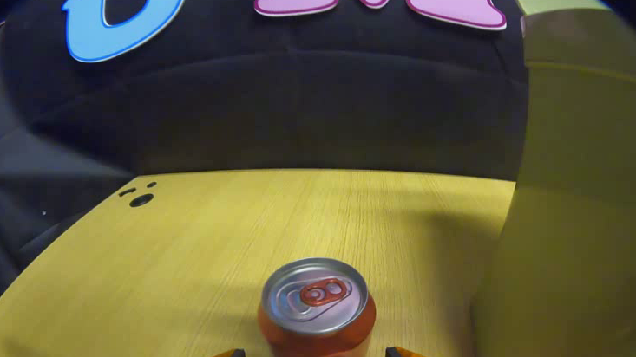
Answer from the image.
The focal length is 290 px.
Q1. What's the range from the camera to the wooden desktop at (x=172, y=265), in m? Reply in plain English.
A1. The camera sees the wooden desktop at (x=172, y=265) at a depth of 0.301 m.

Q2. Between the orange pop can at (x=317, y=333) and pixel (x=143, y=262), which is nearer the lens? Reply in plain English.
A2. Pixel (x=143, y=262) and the orange pop can at (x=317, y=333) differ in depth, and the closer of them is the orange pop can at (x=317, y=333).

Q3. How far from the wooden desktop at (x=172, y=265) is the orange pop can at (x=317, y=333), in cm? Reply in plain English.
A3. The straight-line distance between the orange pop can at (x=317, y=333) and the wooden desktop at (x=172, y=265) is 27.2 cm.

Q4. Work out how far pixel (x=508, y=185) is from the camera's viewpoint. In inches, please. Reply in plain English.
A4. Pixel (x=508, y=185) has a depth from the camera of 18.7 in.

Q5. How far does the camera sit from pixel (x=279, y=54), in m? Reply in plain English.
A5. Looking through the camera, pixel (x=279, y=54) is about 0.379 m away.

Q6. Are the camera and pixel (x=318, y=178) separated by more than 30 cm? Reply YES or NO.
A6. YES

